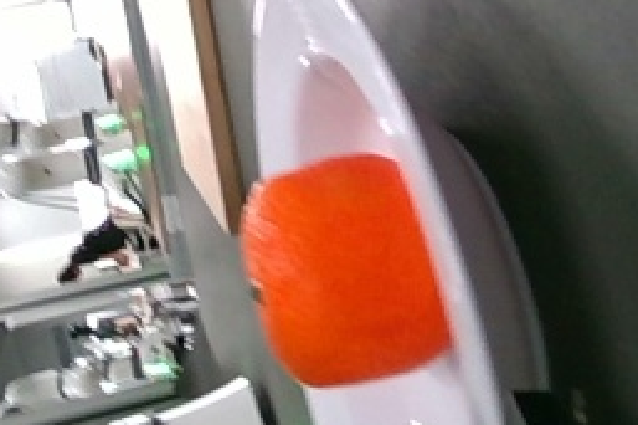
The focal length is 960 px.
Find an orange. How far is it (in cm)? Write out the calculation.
Location: (328, 234)
Edges: (308, 167), (374, 378)
Size in the image = √((374 - 308)² + (378 - 167)²) = 221 px
True size ≈ 6.1 cm
Distance from the camera = focal length × true size / size in the image = 960 × 6.1 / 221 = 26.5 cm
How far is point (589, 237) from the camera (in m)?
0.205
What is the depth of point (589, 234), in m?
0.205
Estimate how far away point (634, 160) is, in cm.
18.3
